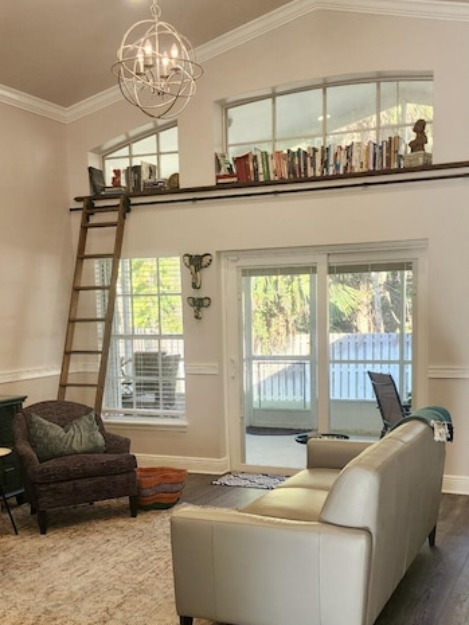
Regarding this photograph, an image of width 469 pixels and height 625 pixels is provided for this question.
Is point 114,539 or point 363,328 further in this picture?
point 363,328

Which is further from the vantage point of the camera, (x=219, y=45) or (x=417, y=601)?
(x=219, y=45)

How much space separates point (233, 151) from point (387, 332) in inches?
87.5

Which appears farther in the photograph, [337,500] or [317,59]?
[317,59]

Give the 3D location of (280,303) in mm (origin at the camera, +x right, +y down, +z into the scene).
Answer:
(419, -75, 6726)

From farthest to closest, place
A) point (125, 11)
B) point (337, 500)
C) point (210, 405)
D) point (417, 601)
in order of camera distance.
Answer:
point (210, 405), point (125, 11), point (417, 601), point (337, 500)

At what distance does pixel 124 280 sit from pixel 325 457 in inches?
130

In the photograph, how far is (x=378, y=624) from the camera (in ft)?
11.1

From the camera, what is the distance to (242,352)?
6.89m

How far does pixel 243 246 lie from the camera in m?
6.68

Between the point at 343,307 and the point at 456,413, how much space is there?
52.4 inches

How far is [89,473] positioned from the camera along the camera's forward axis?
203 inches

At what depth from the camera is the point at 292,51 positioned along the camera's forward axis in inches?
255

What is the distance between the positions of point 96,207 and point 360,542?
520cm

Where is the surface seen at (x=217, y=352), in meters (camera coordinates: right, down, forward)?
(-0.16, 0.38, 6.83)

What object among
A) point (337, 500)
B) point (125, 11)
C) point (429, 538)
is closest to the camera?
point (337, 500)

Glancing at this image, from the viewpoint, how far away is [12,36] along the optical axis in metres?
5.81

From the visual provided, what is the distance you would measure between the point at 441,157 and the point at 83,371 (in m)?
3.94

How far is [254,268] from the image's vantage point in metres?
6.82

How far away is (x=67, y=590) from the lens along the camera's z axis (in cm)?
392

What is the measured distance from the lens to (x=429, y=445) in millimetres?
3845

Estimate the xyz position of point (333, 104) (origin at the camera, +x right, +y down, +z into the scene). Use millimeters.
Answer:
(863, -1778, 6541)

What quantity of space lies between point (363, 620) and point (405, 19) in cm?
482
